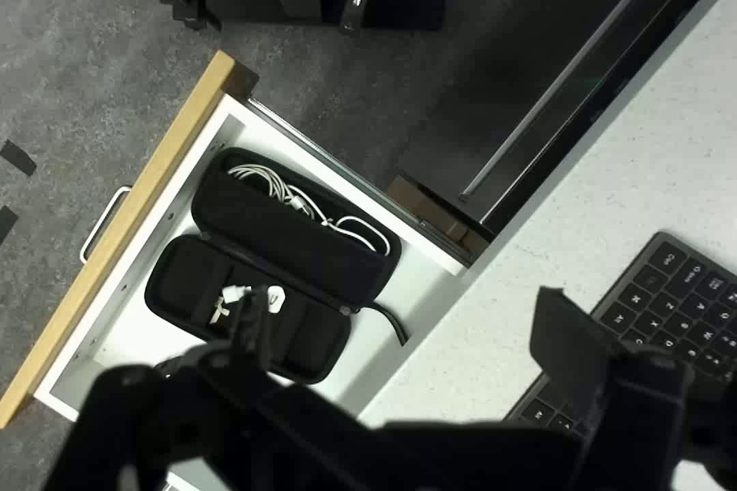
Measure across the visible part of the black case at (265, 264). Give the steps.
Real size ~ 19.4 cm
Endpoints: (200, 229), (353, 312)
Size in pixels = sqrt((353 - 200)**2 + (312 - 229)**2) = 174 px
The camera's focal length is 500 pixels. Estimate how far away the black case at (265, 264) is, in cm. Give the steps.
Distance = focal length * real size / size in pixels = 500 * 19.4 / 174 = 55.7 cm
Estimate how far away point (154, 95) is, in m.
1.266
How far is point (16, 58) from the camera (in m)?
1.269
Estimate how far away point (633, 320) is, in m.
0.476
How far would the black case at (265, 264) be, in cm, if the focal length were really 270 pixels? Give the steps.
Distance = focal length * real size / size in pixels = 270 * 19.4 / 174 = 30.1 cm
